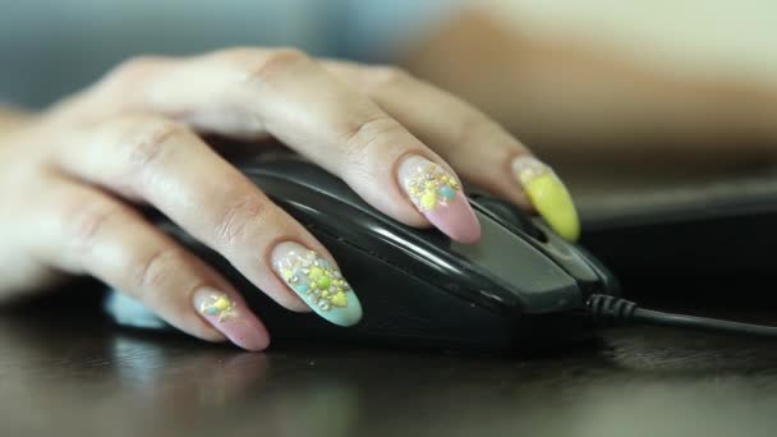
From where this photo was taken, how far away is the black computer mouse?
About 30.2 cm
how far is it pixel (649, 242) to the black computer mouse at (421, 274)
About 7.4 cm
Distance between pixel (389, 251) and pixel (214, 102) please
About 8.9 cm
